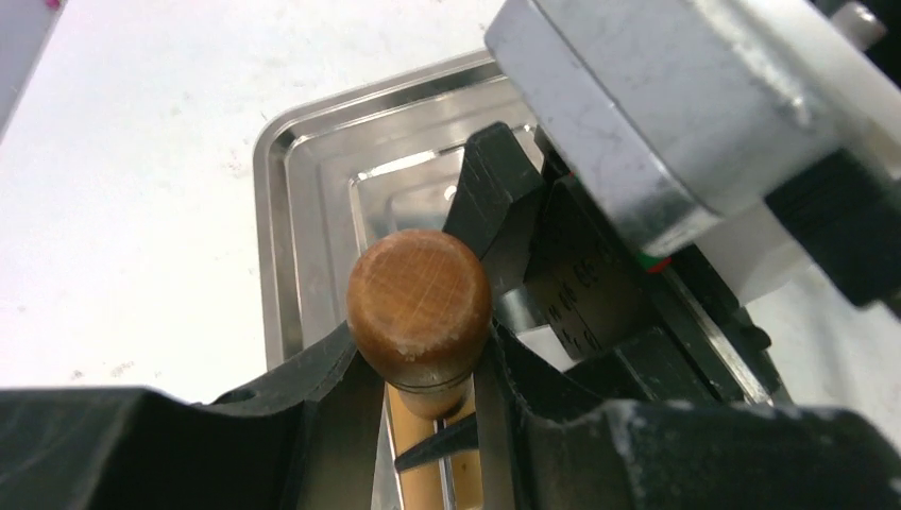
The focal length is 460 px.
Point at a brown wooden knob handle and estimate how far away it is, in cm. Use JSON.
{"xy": [418, 287], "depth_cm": 8.7}
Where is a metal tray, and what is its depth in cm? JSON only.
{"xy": [358, 156], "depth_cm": 32.3}
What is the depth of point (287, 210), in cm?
31.7
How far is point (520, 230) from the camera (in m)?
0.131
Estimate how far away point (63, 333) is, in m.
0.313
